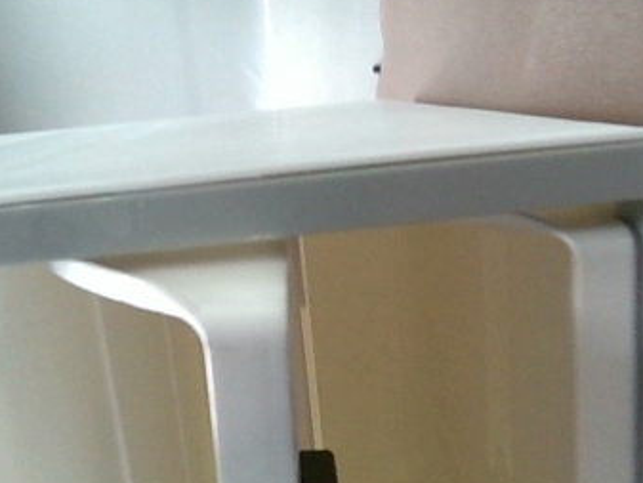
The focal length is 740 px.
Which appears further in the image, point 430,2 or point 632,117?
point 430,2

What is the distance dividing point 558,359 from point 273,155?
0.07 m

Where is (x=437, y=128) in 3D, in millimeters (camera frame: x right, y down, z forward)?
(28, -27, 177)

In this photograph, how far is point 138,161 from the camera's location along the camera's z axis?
16.9 centimetres

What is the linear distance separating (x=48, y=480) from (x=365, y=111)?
0.21 m

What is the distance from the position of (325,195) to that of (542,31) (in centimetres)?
14.7

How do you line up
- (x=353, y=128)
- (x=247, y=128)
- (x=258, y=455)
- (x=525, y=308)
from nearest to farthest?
(x=258, y=455)
(x=525, y=308)
(x=353, y=128)
(x=247, y=128)

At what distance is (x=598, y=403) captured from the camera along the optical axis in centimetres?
14.8

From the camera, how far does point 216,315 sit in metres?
0.12

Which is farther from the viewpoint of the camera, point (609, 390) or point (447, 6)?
point (447, 6)

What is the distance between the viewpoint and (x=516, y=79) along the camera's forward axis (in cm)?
26.9

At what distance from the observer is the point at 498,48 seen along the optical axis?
0.29 meters

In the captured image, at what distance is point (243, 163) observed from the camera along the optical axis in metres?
0.14

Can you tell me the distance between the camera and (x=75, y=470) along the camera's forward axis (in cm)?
21.6

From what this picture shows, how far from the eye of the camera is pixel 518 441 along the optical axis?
7.07 inches

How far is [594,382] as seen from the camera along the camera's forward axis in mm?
147

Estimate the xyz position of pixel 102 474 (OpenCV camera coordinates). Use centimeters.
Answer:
(-7.1, 7.5, 24.0)

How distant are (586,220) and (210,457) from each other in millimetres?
212

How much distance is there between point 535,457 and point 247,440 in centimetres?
8.5

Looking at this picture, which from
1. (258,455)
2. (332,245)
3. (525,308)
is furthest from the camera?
(332,245)

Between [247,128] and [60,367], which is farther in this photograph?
[247,128]

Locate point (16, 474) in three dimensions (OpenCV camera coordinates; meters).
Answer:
(-0.070, 0.053, 0.171)
